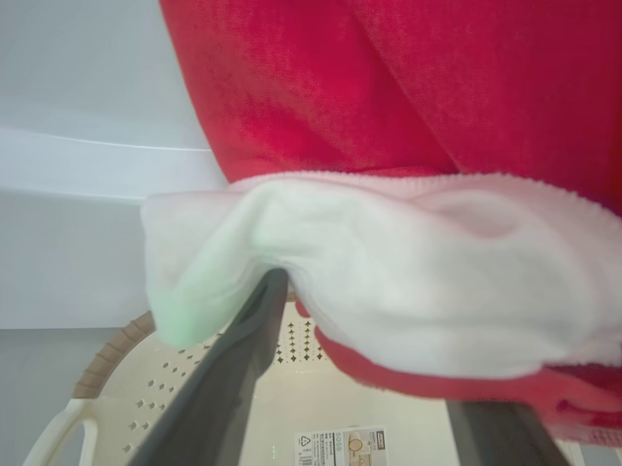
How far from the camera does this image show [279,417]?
11.69 inches

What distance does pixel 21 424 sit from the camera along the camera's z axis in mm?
294

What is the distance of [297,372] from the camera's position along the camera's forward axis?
313 mm

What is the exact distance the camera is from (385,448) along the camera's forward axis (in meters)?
0.280

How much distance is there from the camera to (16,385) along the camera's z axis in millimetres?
309

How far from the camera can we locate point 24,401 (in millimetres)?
303

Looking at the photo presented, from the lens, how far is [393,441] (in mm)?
281

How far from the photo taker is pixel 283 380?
31.0cm

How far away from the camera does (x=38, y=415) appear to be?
11.74 inches
